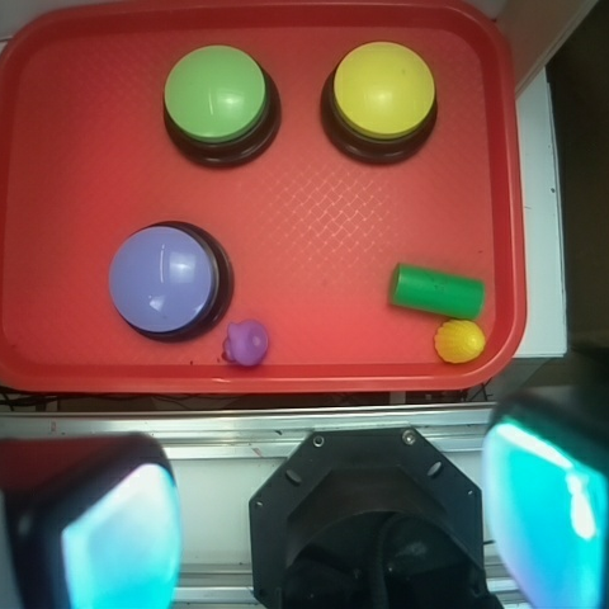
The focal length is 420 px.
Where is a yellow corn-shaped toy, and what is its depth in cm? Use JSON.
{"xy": [461, 341], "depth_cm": 28.9}
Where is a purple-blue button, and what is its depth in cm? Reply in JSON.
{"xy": [165, 277], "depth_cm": 28.4}
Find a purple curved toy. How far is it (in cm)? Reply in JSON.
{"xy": [246, 341], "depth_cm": 29.2}
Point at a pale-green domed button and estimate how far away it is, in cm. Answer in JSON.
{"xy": [217, 93], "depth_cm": 29.5}
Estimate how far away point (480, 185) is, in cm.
32.2
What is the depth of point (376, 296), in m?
0.315
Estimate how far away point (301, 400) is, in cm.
30.6
